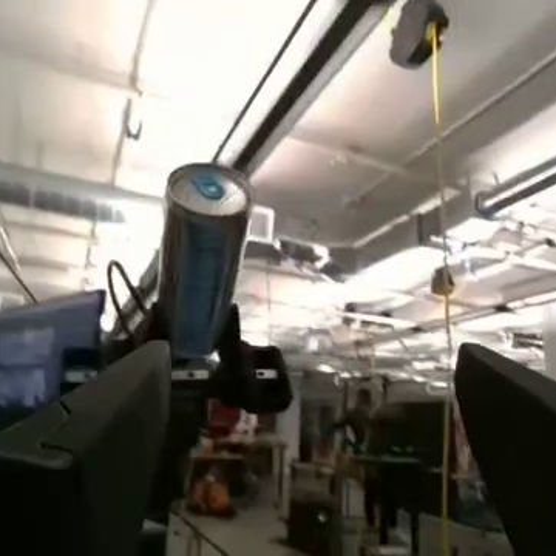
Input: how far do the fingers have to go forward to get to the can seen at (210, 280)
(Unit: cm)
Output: 20.1 cm
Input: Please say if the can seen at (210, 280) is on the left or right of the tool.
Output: left
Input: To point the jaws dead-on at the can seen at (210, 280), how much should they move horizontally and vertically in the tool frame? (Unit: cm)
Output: 5.5 cm left; 5.7 cm down
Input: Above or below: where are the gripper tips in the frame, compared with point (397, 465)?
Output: above
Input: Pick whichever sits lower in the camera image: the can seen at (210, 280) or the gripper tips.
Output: the gripper tips
